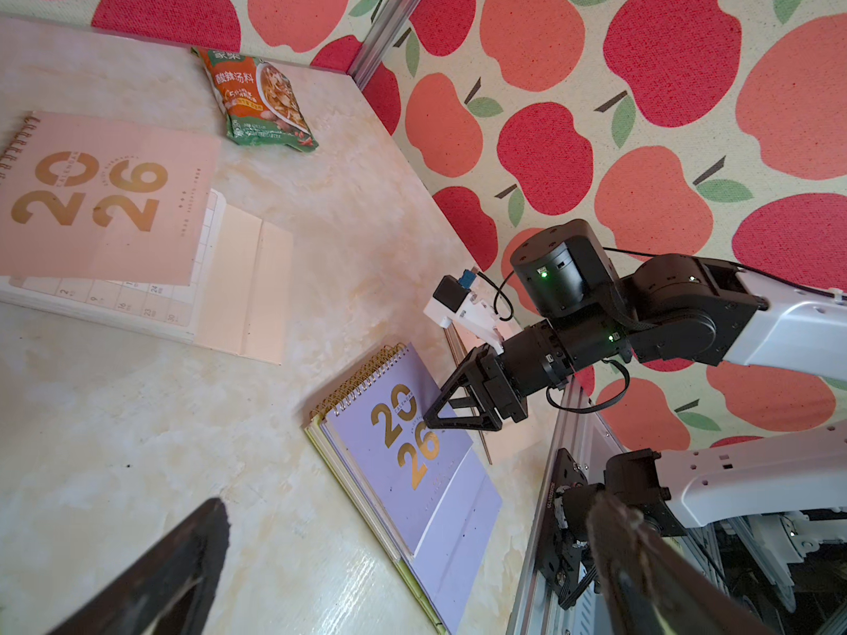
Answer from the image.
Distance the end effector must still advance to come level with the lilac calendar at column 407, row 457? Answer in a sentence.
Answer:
Counting only the direction the gripper points, the lilac calendar at column 407, row 457 is ahead of the jaw tips by 187 mm.
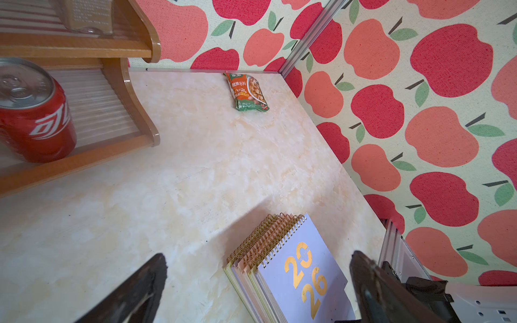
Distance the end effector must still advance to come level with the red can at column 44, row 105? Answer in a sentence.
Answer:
Counting only the direction the gripper points, the red can at column 44, row 105 is ahead of the jaw tips by 114 mm.
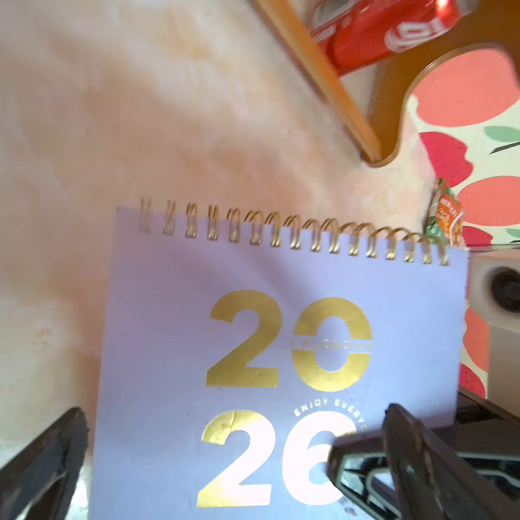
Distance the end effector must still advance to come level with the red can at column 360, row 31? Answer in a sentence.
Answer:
Counting only the direction the gripper points, the red can at column 360, row 31 is ahead of the jaw tips by 223 mm.
